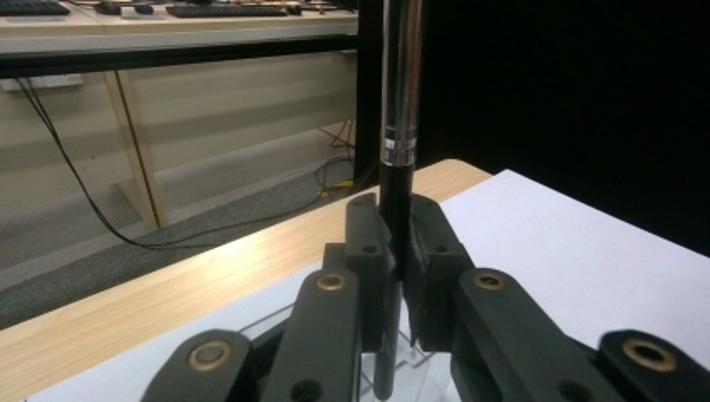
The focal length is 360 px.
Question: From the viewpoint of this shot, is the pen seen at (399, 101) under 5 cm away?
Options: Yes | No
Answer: No

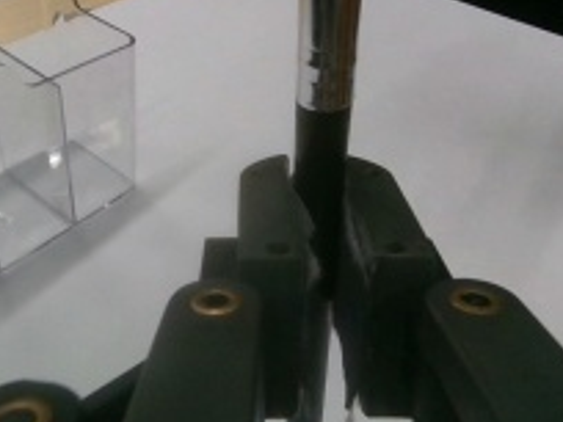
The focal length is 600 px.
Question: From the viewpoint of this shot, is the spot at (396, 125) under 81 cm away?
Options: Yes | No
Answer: Yes

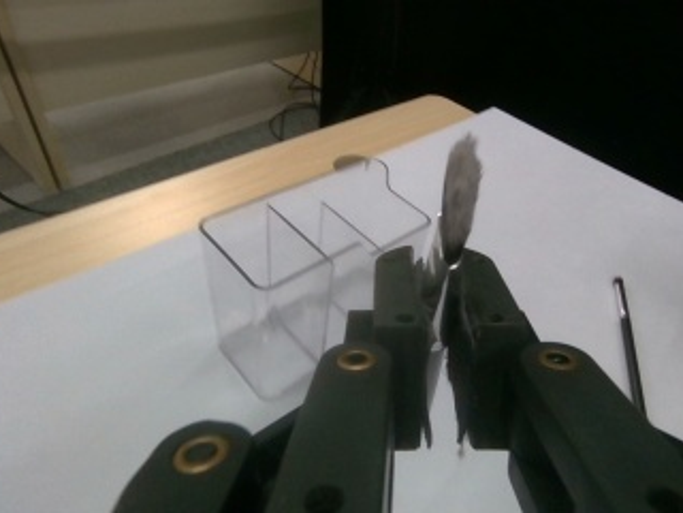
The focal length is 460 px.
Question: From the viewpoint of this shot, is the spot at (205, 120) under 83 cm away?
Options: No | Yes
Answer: No

